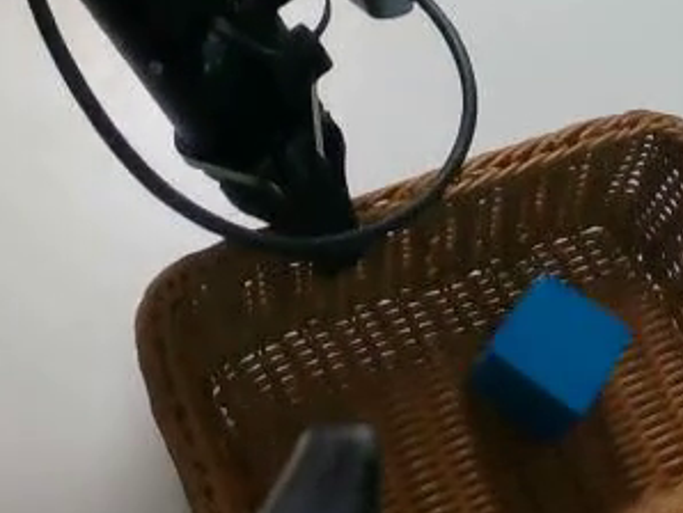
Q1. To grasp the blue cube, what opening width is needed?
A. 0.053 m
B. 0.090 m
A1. A. 0.053 m

